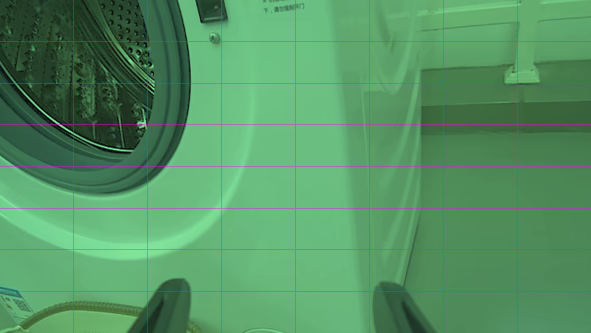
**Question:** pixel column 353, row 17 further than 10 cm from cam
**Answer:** yep

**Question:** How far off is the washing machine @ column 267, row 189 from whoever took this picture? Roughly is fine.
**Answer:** Roughly 39 cm from the viewpoint.

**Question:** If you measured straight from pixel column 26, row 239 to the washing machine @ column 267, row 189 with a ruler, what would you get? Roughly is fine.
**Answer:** Roughly 35 cm.

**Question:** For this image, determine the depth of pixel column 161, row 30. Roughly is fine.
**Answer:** Roughly 36 cm.

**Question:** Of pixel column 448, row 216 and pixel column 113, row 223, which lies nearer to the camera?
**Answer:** Pixel column 113, row 223 is in front.

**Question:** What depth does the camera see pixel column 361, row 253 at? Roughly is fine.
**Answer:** I'd estimate 41 cm.

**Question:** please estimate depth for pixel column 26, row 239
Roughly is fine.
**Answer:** Approximately 55 cm.

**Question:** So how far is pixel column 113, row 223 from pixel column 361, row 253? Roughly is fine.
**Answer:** Just about 28 cm.

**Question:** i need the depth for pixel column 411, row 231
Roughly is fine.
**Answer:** Pixel column 411, row 231 sits about 73 cm away.

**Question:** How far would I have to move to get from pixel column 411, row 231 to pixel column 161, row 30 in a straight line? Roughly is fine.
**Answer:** Just about 50 cm.

